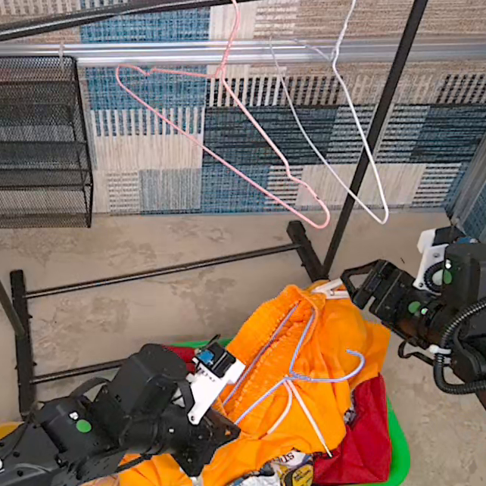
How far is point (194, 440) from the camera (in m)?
0.664
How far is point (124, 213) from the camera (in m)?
1.264
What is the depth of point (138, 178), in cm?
119.7
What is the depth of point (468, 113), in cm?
109.2
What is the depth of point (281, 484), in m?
0.758
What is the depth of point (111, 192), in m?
1.218
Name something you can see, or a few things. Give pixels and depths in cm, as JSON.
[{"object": "red shorts", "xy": [359, 448], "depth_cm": 83.3}, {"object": "white blue patterned shorts", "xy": [294, 469], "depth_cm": 79.7}, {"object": "black wire shoe shelf", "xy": [11, 131], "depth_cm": 111.2}, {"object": "black clothes rack", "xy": [17, 318], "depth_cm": 98.8}]
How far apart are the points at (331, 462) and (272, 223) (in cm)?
55.9
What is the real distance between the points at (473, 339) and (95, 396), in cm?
39.0
